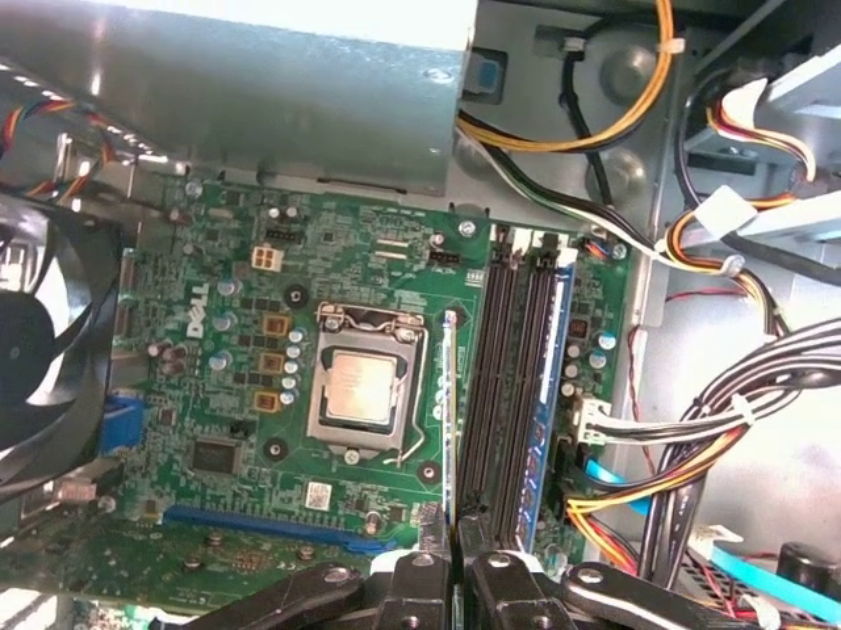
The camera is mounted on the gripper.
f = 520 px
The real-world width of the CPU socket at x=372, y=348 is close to 4.9 cm.
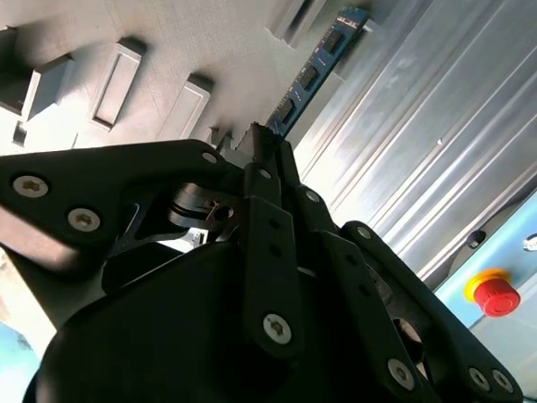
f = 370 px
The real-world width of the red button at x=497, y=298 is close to 2.7 cm.
